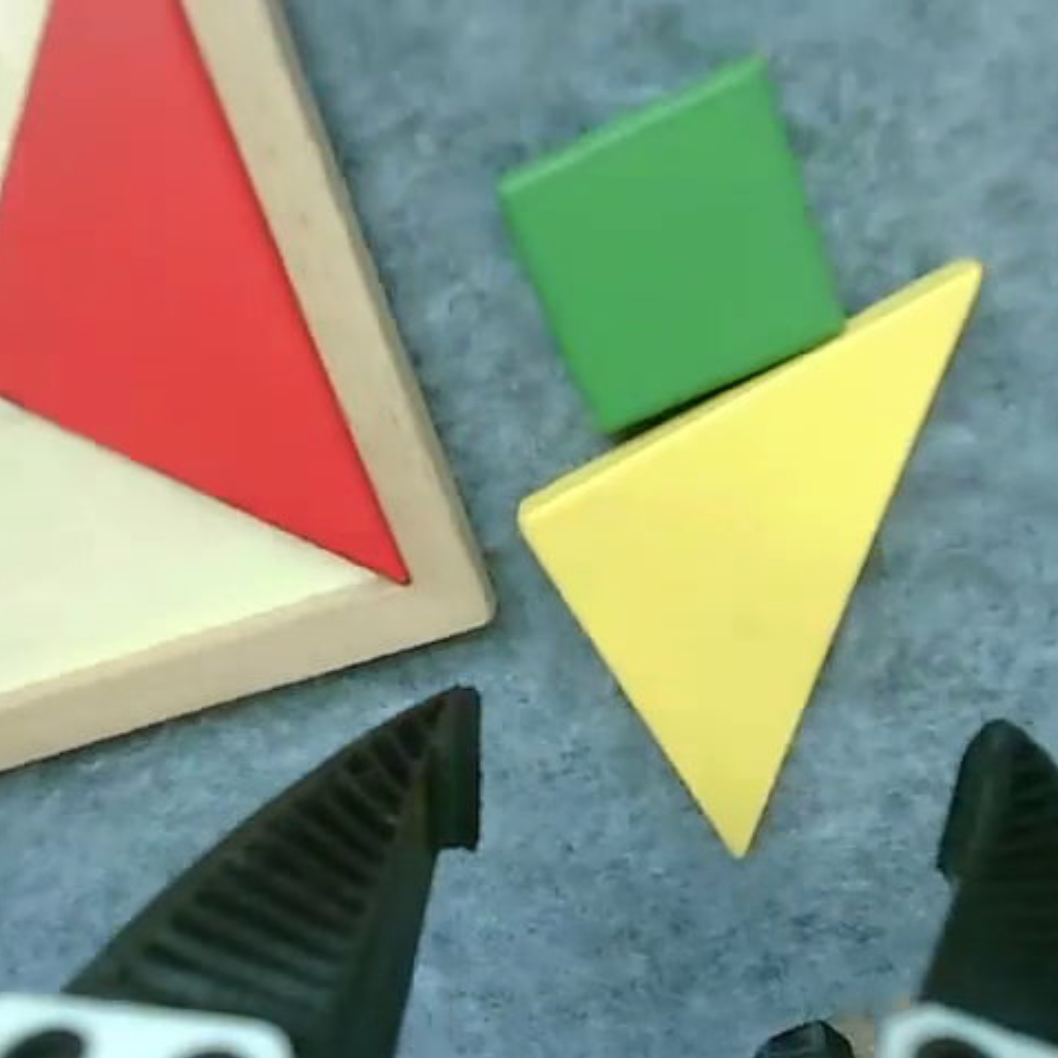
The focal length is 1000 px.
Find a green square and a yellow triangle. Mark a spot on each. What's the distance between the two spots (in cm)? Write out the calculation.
Green square: at (673, 233), depth ≈ 12.4 cm
Yellow triangle: at (742, 554), depth ≈ 14.0 cm
Offset across the image ≈ 4.2 cm
Depth offset = 14.0 - 12.4 = 1.6 cm
Distance = √(offset across the image² + depth offset²) = √(4.2² + 1.6²) = 4.5 cm
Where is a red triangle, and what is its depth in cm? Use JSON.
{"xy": [144, 286], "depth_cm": 13.0}
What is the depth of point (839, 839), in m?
0.169
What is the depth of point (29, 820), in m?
0.176
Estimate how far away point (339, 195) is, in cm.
12.8
